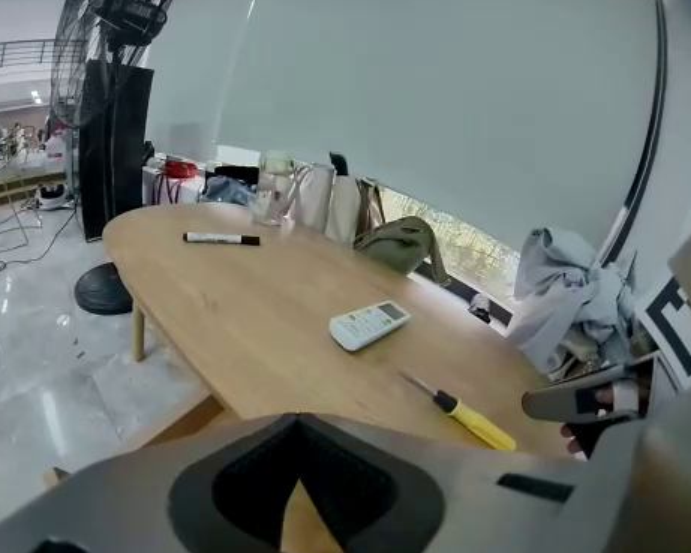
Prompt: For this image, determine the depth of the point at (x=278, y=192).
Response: 53.8 centimetres

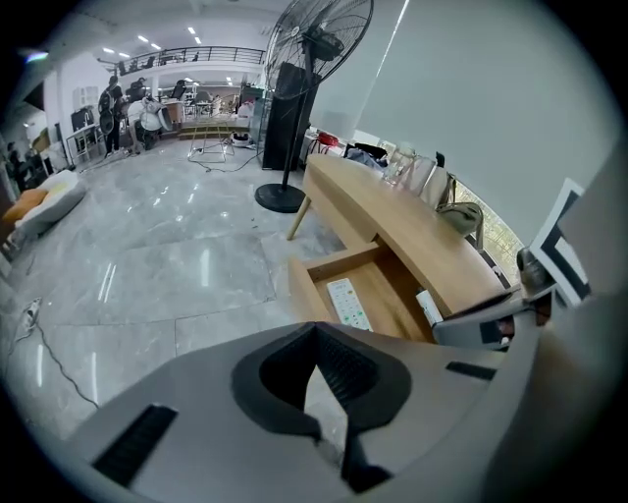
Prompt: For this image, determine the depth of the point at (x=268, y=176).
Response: 135.0 centimetres

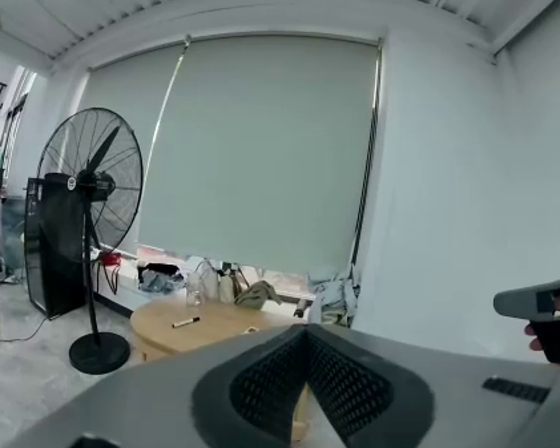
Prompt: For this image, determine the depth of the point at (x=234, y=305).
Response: 116.3 centimetres

